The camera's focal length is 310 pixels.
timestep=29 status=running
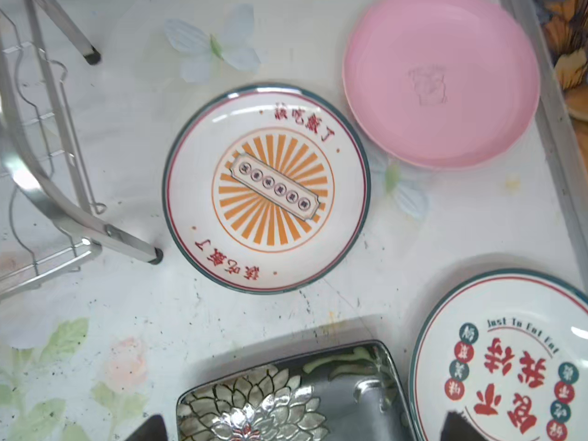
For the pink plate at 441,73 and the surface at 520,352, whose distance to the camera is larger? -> pink plate at 441,73
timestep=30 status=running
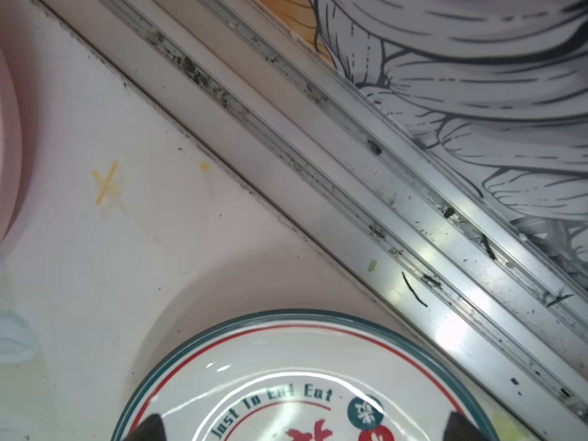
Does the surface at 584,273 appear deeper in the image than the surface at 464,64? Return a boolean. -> True
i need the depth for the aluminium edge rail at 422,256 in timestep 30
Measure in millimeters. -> 169
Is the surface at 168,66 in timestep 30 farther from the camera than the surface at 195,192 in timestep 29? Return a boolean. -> False
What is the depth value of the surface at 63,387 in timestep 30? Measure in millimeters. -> 173
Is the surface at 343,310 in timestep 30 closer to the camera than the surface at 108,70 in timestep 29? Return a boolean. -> True
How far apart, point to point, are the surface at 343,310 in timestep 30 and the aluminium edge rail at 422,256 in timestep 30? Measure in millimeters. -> 53
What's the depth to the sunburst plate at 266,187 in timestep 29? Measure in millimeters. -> 321
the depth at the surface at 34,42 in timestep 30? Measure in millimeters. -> 172
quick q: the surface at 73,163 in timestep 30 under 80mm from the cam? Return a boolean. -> False
